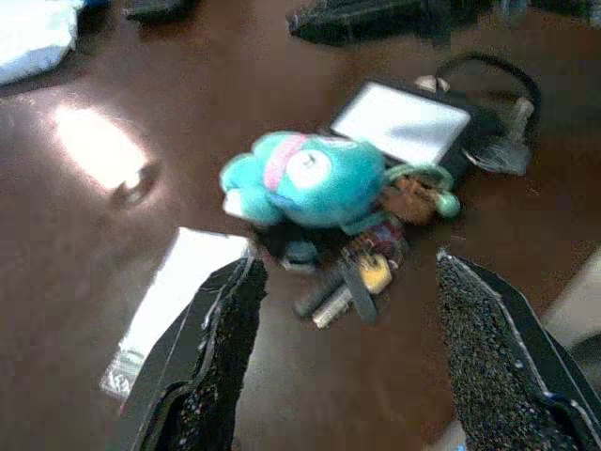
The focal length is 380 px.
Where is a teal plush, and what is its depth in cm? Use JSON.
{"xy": [315, 180], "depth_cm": 21.5}
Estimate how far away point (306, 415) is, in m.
0.19
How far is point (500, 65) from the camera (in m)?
0.27
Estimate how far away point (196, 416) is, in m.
0.07
